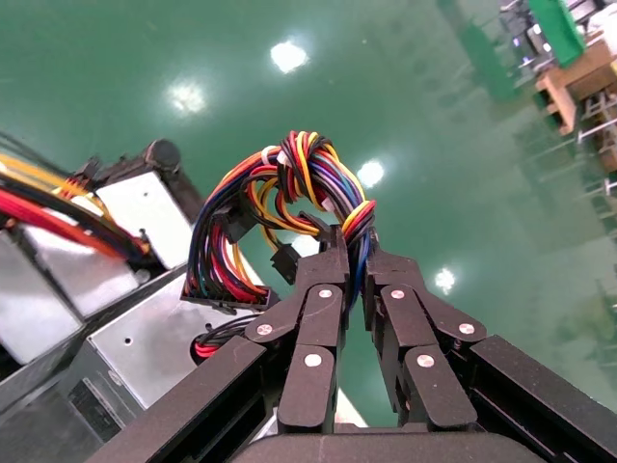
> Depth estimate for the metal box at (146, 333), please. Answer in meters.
0.22 m
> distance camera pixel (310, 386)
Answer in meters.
0.08 m
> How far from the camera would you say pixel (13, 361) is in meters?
0.19 m
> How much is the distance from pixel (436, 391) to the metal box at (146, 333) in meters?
0.18 m
